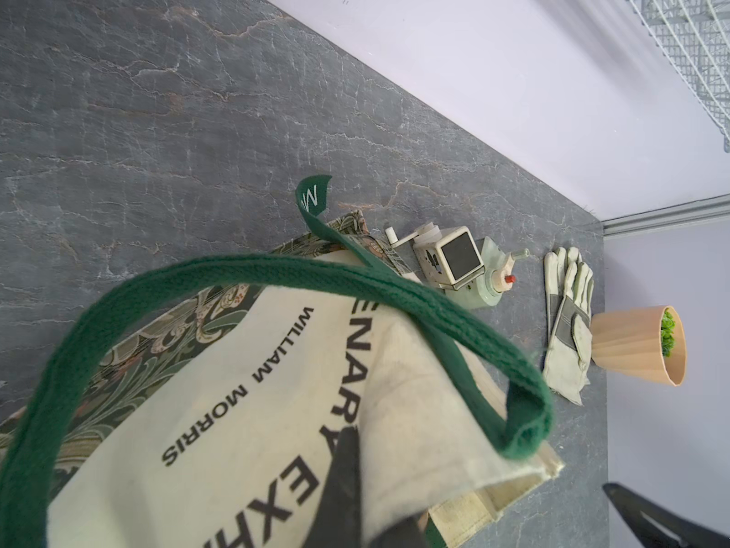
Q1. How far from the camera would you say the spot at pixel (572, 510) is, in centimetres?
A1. The camera is 57.9 centimetres from the spot at pixel (572, 510).

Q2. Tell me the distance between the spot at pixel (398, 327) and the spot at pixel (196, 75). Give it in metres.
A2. That's roughly 0.334 metres.

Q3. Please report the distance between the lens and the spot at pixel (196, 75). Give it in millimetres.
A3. Its depth is about 299 millimetres.

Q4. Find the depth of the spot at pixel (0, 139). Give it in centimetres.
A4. Around 22.2 centimetres.

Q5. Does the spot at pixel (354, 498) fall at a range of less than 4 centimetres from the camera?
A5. No.

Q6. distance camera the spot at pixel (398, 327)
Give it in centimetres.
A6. Around 10.3 centimetres.

